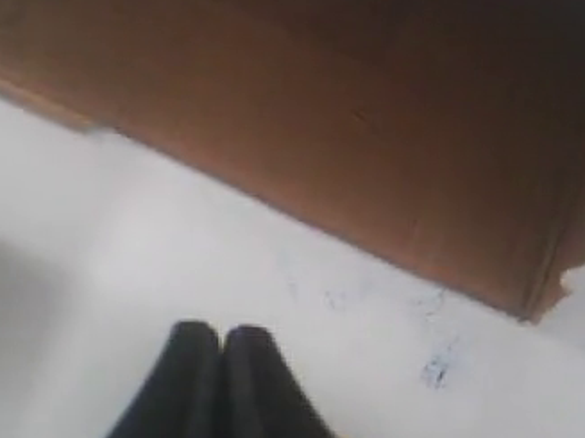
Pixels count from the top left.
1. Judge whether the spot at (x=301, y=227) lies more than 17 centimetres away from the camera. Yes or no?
yes
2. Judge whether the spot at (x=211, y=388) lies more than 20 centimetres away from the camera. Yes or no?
no
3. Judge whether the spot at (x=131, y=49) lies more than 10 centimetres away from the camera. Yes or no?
yes
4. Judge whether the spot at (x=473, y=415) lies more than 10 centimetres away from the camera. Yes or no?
yes
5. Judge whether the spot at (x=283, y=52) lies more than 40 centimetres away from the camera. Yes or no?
no
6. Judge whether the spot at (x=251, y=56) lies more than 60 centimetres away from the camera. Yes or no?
no
